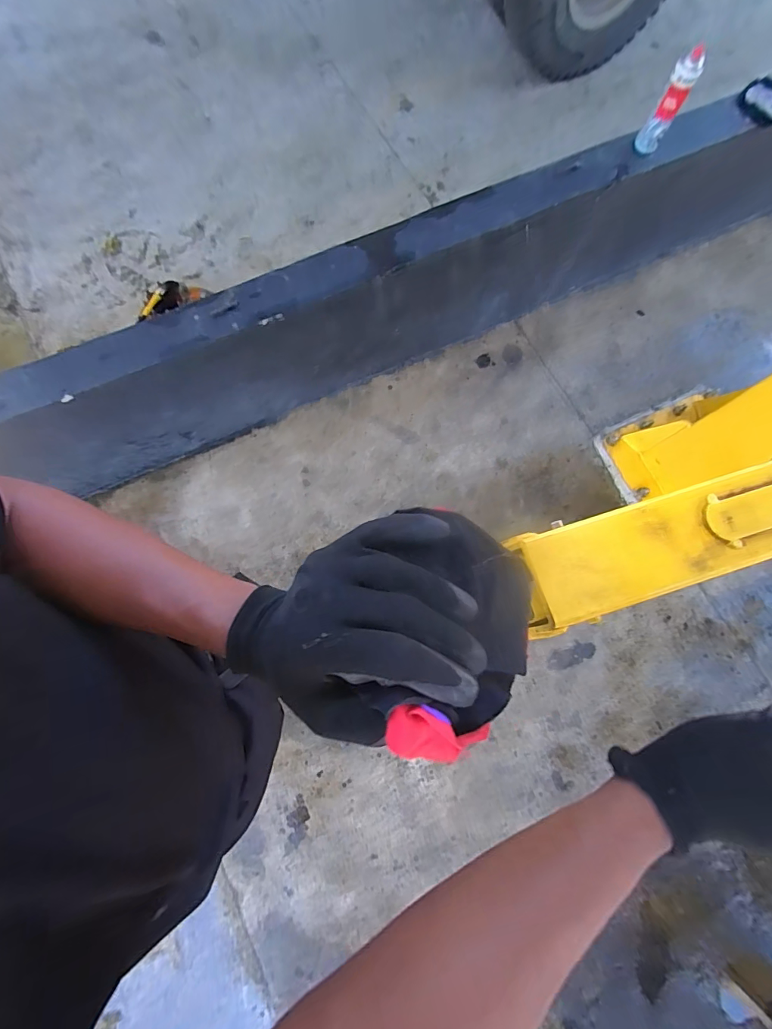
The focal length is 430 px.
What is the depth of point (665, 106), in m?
1.158
